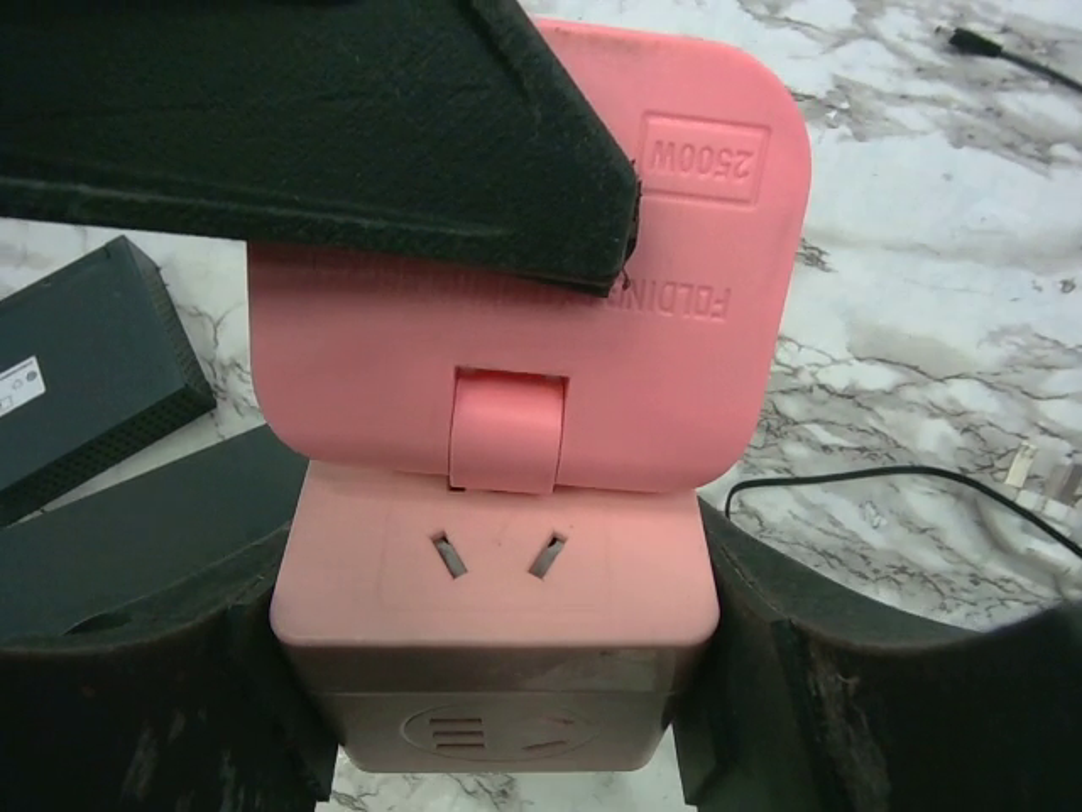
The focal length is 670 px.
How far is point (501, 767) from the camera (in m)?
0.114
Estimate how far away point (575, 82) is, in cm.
7.0
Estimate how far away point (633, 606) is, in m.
0.087
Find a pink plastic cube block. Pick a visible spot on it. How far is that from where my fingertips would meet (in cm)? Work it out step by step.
Where the fingertips would meet: pixel (520, 497), depth: about 14.9 cm
Pink plastic cube block: pixel (499, 574), depth: about 8.8 cm
Forward = object depth - fingertip depth = 8.8 - 14.9 = -6.1 cm
Right of the fingertips: about 0.0 cm
Down from the fingertips: about 0.2 cm
Straight-line distance = sqrt(forward^2 + right^2 + down^2) = sqrt((-6.1)^2 + 0.0^2 + 0.2^2) = 6.1 cm
